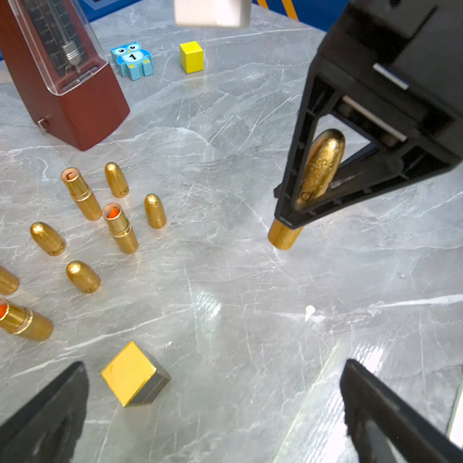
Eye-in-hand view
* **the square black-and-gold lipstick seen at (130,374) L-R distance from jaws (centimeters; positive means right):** -4.8
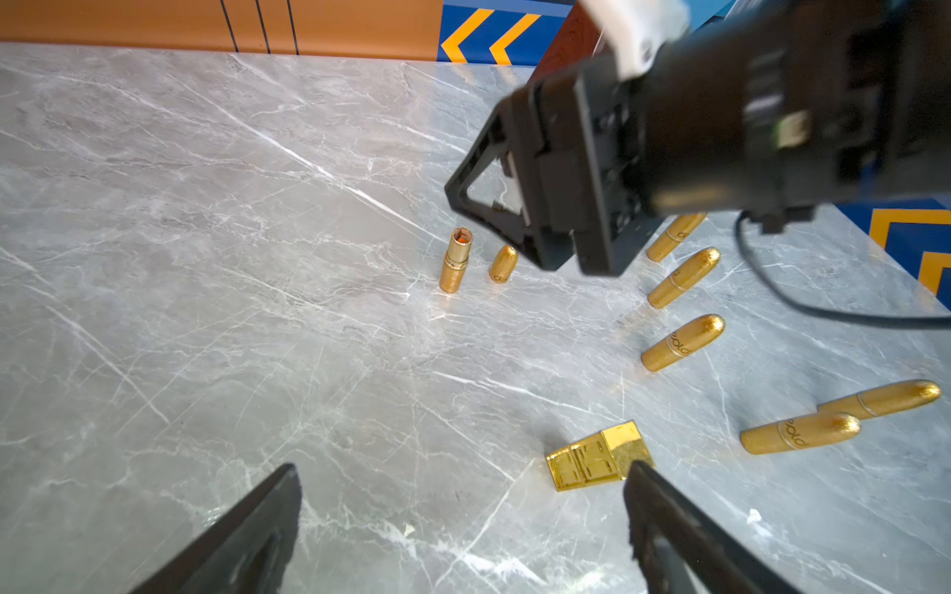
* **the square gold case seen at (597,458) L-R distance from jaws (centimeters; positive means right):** 7.2
